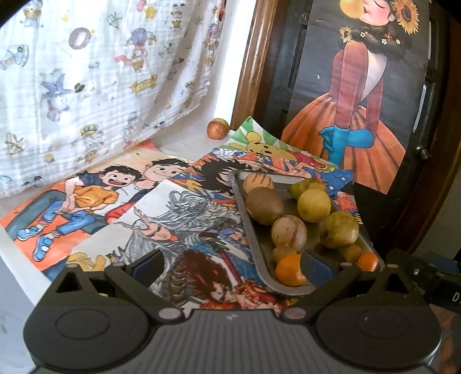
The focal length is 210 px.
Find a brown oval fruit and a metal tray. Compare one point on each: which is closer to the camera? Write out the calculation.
Brown oval fruit: pixel (288, 230), depth ~ 25.5 cm
Metal tray: pixel (268, 273), depth ~ 21.5 cm
Compare the depths: 21.5 < 25.5
Answer: metal tray
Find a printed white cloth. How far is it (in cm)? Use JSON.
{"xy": [93, 77], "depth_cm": 23.0}
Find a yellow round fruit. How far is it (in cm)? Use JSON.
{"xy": [314, 203], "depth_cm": 32.0}
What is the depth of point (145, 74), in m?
0.325
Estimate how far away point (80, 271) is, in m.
0.073
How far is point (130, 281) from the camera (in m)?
0.076
